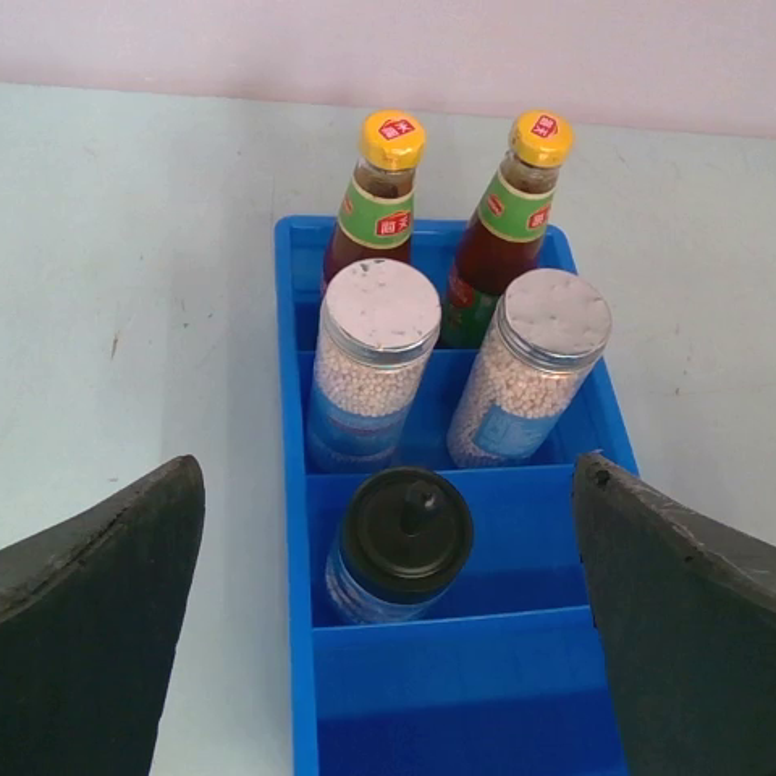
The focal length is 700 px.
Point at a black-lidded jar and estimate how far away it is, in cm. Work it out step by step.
Position in the image: (403, 542)
Edge pixels: (340, 527), (456, 572)
Span in pixels = √((456 - 340)² + (572 - 527)²) = 124 px
Physical span ≈ 5.7 cm
Depth = focal length × physical span / span in pixels = 700 × 5.7 / 124 = 32.2 cm
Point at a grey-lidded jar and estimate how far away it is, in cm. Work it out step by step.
Position in the image: (545, 340)
Edge pixels: (478, 351), (571, 398)
Span in pixels = √((571 - 478)² + (398 - 351)²) = 104 px
Physical span ≈ 5.5 cm
Depth = focal length × physical span / span in pixels = 700 × 5.5 / 104 = 37.0 cm
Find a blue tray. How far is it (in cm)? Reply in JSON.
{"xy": [455, 694], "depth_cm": 39.4}
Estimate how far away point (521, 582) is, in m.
0.434
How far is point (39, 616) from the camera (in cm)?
7.9
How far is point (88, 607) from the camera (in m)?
0.092
